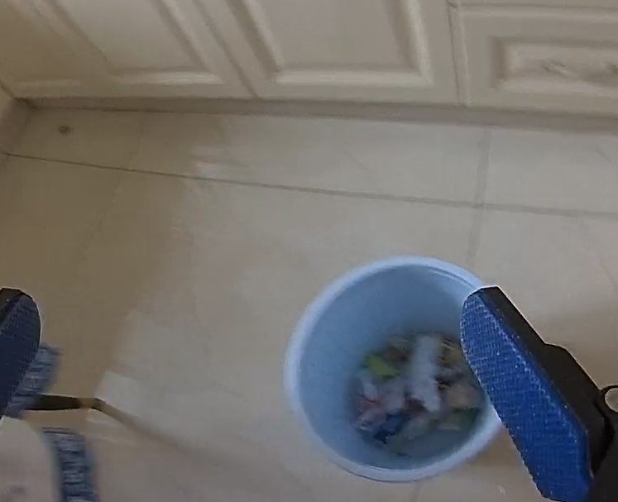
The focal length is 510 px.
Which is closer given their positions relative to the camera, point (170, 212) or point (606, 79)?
point (606, 79)

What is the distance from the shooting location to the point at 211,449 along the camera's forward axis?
0.796 meters

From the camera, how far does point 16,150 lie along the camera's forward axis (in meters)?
1.247

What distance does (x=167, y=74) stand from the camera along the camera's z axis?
98.4 cm

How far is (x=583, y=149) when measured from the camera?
0.824 m

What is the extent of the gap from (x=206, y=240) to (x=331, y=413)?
0.470m

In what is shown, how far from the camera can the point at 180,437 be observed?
2.677ft

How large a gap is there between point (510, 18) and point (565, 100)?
0.209m

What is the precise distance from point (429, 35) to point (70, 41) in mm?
750

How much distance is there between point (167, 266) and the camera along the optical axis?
3.172 ft

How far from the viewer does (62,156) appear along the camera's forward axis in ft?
3.871

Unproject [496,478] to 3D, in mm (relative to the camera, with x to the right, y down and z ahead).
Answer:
(279, 345, 667)

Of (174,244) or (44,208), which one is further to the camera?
(44,208)

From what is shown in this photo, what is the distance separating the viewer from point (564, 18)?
1.972 feet

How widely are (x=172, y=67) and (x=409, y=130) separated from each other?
1.604 feet

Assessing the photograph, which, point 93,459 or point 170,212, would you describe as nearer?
point 93,459

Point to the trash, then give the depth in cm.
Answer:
(411, 388), 70.4 cm

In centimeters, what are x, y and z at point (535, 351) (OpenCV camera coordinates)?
(4.3, 2.1, 9.1)

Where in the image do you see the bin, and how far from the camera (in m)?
(312, 351), 0.600 m
